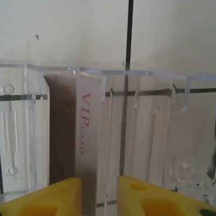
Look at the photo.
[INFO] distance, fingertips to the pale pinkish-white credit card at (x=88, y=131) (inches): 1
